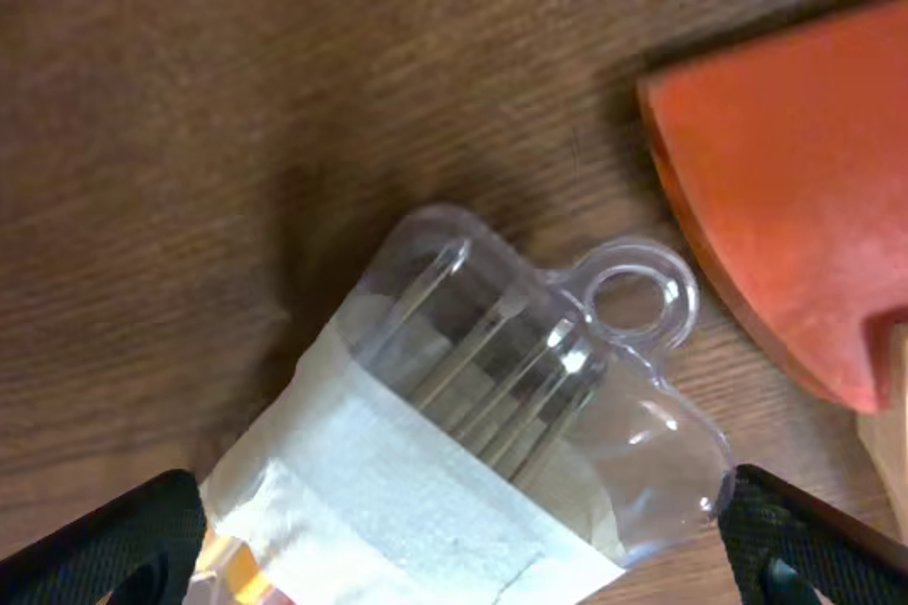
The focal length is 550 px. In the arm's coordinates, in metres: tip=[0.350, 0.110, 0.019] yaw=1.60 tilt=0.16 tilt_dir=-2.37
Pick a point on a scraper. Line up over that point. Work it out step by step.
Scraper: at (836, 185)
Where the gripper would land: (460, 496)
Error right in the image: about 0.061 m
Error up in the image: about 0.053 m
Image right, in the arm's axes = (cos(yaw), sin(yaw)) = (cos(1.60), sin(1.60)) = (-0.029, 1.000)
Image up, in the arm's axes = (-sin(yaw), cos(yaw)) = (-1.000, -0.029)
Move = error right * image right + error up * image up = 0.061 * (-0.029, 1.000) + 0.053 * (-1.000, -0.029) = (-0.055, 0.059) m
Goal = tip + move = (0.350, 0.110) + (-0.055, 0.059) = (0.295, 0.169) m
Length of the move = sqrt((-0.055)^2 + 0.059^2) = 0.081 m
Lined up before the move (within 0.02 m)? 0.081 >= 0.02, so no
